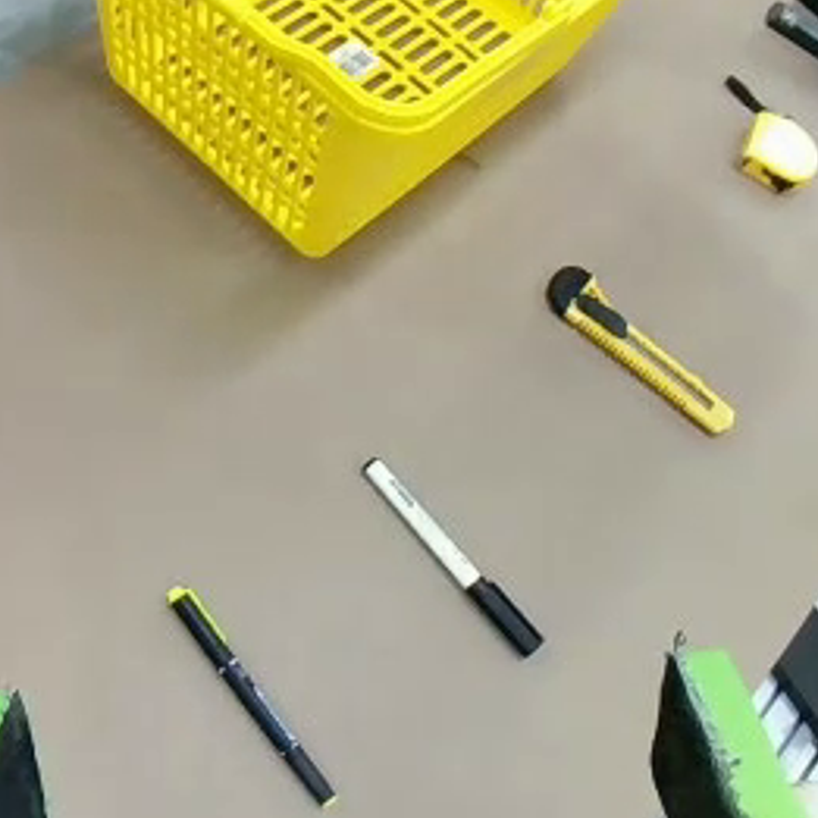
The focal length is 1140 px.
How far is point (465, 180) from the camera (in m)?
0.726
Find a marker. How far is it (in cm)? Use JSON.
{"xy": [471, 581], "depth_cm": 59.4}
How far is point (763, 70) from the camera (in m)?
0.839
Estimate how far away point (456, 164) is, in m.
0.731
